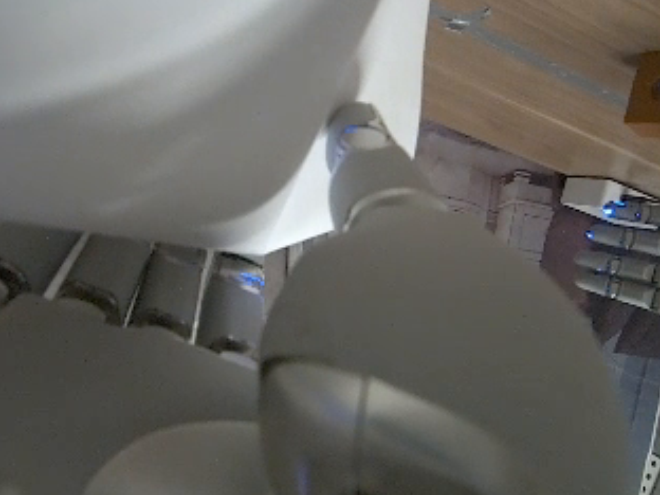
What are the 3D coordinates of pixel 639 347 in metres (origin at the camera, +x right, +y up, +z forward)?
(0.559, -0.169, 1.048)

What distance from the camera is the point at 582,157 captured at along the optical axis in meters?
0.78

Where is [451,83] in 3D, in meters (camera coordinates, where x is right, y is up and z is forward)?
(0.134, 0.179, 0.583)

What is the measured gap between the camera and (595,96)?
537 mm

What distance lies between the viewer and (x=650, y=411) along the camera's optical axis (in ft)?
3.53

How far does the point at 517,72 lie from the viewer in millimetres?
515

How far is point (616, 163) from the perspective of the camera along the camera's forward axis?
77.0 cm

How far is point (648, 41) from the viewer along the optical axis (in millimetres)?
407

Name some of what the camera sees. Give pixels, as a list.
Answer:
- paper [26,15]

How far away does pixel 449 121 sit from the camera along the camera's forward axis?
0.73 metres

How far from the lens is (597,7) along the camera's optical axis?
371 millimetres

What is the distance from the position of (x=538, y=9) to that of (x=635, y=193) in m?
0.60
